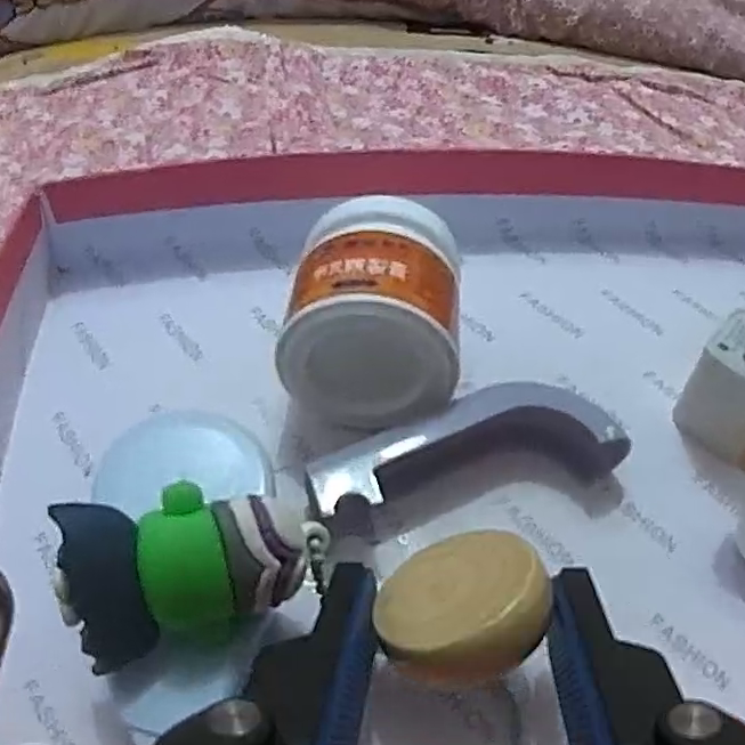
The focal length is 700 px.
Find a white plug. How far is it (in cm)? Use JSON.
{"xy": [742, 381], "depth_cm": 15.7}
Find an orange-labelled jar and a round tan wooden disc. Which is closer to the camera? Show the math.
Orange-labelled jar: at (371, 324), depth ≈ 14.2 cm
Round tan wooden disc: at (464, 612), depth ≈ 10.7 cm
Depths: 10.7 < 14.2
Closer: round tan wooden disc
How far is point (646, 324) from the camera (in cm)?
20.7
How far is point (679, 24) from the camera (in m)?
0.542
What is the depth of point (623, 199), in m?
0.230
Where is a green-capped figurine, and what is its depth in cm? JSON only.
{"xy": [177, 575], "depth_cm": 10.5}
